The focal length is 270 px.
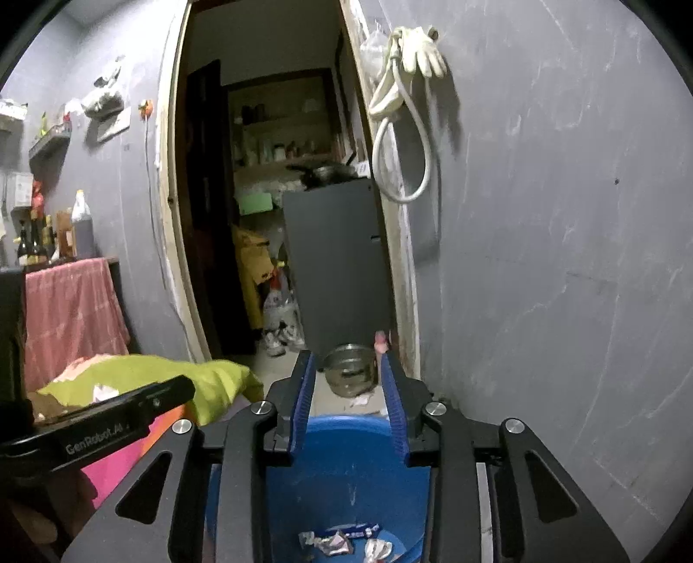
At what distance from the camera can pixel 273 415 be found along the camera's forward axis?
77mm

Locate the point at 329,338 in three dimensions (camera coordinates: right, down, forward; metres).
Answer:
(-0.062, 0.223, 1.187)

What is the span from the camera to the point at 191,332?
751 mm

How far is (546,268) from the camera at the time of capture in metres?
0.363

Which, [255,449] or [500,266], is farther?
[500,266]

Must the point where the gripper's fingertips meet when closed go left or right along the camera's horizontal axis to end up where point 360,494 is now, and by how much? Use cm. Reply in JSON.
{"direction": "right", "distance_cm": 2.6}

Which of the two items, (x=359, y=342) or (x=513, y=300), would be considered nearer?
(x=513, y=300)

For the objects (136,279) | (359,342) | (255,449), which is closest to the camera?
(255,449)

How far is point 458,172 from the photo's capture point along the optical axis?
0.574 meters

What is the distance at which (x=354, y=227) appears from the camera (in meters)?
1.122

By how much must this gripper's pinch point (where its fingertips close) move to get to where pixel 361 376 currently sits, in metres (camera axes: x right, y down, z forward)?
(0.070, 0.306, 0.872)

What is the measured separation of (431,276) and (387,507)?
0.657 metres

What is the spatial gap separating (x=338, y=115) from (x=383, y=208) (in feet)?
4.615

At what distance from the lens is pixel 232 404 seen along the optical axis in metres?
0.286

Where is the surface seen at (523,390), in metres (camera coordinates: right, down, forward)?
(0.388, 0.221, 0.447)

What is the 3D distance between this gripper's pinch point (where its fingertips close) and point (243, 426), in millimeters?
68

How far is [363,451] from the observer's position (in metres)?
0.334

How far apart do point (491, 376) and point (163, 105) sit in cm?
129.4

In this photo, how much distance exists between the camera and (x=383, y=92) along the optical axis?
22.62 inches

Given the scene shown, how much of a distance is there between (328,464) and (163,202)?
32.35 inches

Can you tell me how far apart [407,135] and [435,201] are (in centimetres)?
21.8

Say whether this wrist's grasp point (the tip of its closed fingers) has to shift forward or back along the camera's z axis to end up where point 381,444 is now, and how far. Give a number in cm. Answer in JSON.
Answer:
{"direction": "forward", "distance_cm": 18.8}

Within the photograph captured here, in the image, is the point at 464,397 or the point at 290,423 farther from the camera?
the point at 464,397

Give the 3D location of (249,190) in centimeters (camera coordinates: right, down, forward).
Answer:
(-70.0, -73.0, 180.5)

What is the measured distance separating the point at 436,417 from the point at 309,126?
2174mm

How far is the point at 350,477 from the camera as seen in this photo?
0.346m

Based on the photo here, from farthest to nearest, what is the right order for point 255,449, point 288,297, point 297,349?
1. point 288,297
2. point 297,349
3. point 255,449
